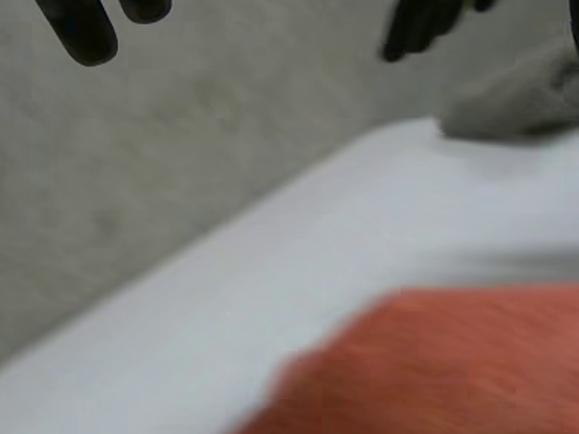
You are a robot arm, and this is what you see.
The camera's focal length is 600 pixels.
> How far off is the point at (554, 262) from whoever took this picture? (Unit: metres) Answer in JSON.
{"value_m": 0.342}
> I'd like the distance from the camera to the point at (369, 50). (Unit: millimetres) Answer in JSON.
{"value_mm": 920}
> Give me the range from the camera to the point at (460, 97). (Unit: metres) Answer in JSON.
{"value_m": 0.642}
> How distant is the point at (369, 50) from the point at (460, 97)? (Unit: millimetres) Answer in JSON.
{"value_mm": 314}
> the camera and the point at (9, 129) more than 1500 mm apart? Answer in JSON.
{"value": false}
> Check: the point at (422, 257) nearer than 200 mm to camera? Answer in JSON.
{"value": false}
